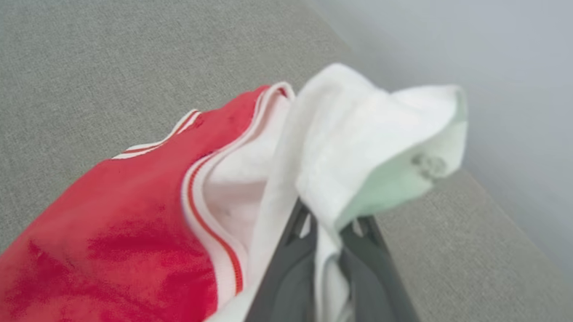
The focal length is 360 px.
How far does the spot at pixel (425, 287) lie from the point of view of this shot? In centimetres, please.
25cm
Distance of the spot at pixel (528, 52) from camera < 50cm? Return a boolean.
True
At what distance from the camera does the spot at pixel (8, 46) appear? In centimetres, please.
31cm
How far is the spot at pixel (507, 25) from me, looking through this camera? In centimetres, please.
38cm
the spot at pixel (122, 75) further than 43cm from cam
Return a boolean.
False
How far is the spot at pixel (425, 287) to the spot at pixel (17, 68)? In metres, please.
0.37m
